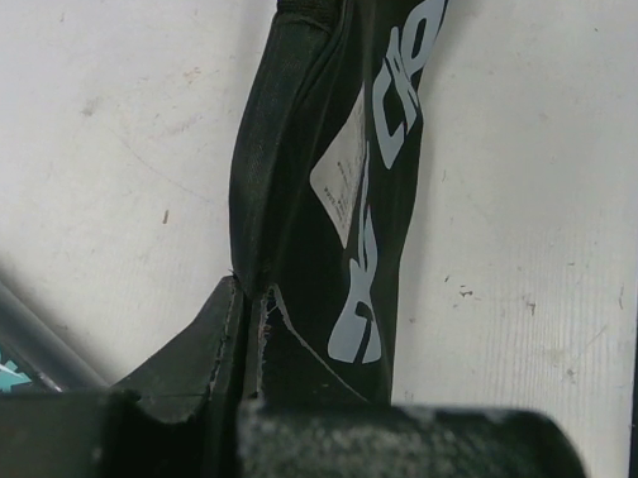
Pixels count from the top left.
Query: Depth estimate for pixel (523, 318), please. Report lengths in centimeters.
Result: 38.9 cm
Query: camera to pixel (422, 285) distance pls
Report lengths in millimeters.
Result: 403 mm
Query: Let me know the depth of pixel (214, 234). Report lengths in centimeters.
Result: 43.1 cm
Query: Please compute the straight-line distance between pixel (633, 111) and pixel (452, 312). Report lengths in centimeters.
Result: 19.2 cm
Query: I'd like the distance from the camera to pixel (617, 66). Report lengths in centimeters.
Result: 41.2 cm
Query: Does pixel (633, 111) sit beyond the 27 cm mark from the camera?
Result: yep
